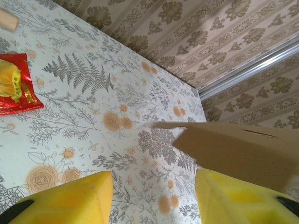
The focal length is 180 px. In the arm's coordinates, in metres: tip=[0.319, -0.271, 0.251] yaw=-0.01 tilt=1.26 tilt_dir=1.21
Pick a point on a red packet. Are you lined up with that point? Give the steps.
Red packet: at (14, 88)
Where the gripper would land, going straight down: (18, 221)
Error right in the image ≈ -0.076 m
Error up in the image ≈ 0.165 m
Image right, in the arm's axes = (cos(yaw), sin(yaw)) = (cos(-0.01), sin(-0.01)) = (1.000, -0.010)
Image up, in the arm's axes = (-sin(yaw), cos(yaw)) = (0.010, 1.000)
Move = error right × image right + error up × image up = -0.076 × (1.000, -0.010) + 0.165 × (0.010, 1.000) = (-0.074, 0.166) m
New position = tip + move = (0.319, -0.271) + (-0.074, 0.166) = (0.245, -0.105) m
Length of the move = √((-0.074)² + 0.166²) = 0.182 m
Lined up (within 0.02 m)? 0.182 ≥ 0.02, so no
